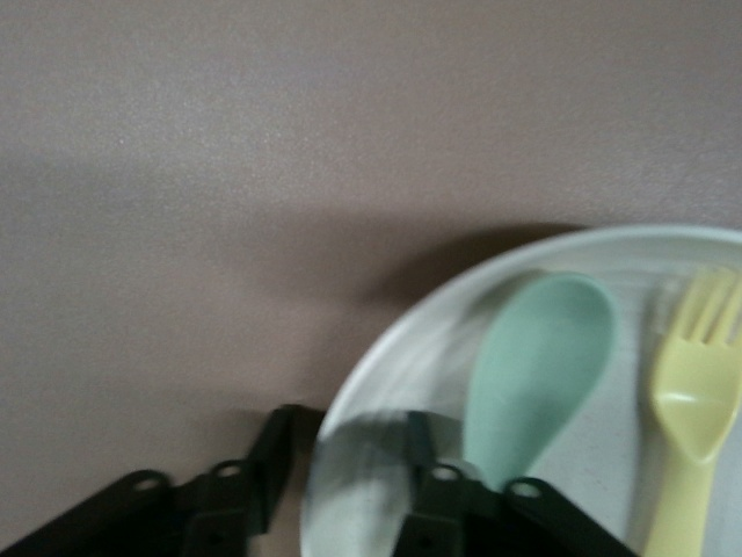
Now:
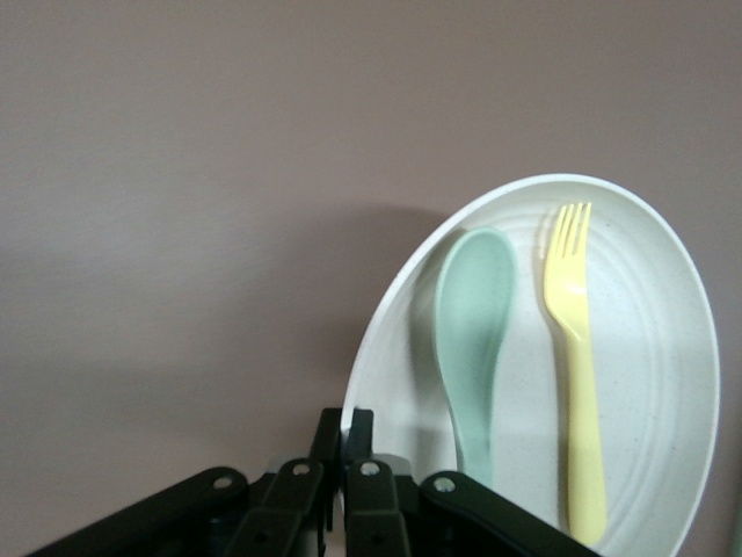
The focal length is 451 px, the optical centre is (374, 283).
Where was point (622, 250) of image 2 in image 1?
out of view
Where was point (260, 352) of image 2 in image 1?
[571, 170]
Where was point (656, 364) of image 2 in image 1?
out of view
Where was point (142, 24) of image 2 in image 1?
out of view
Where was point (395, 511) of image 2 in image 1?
on the gripper
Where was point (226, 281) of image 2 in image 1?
[509, 35]
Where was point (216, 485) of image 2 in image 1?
on the gripper
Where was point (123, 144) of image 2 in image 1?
out of view
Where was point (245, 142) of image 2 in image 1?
out of view
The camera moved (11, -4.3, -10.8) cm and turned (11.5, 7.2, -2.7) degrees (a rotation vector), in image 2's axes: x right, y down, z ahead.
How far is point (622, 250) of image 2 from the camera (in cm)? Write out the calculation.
In image 1: out of view, so can't triangulate
Estimated depth ~ 19.3 cm
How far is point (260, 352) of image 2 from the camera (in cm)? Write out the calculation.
In image 1: (571, 170)
Lens distortion: small
Without the rotation = (571, 170) rotated by (-11.5, -7.2, 2.7) degrees = (505, 273)
Disparity in x = 505 - 260 = 245 px
Pixels from centre = 505 - 374 = 131 px
Depth = (focal length * move right - pixels from centre * move ahead) / disparity = (451 * 11 - 131 * (-10.8)) / 245 = (4961 - (-1414.8)) / 245 = 6375.8 / 245 = 26.0 cm
